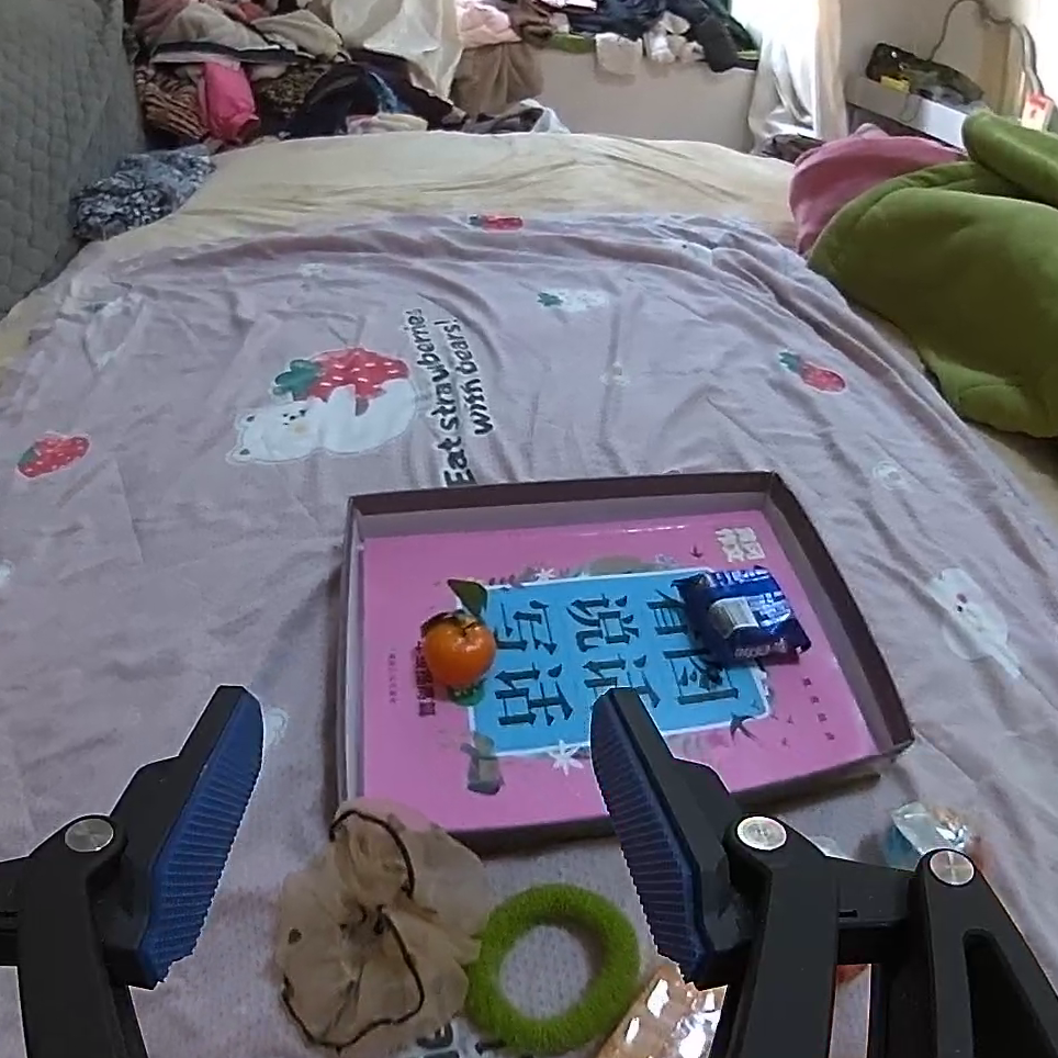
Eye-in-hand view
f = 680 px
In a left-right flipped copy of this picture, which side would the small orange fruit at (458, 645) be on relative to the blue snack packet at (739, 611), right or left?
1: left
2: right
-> 2
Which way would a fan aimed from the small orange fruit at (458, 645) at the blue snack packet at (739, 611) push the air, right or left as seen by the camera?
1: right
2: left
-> 1
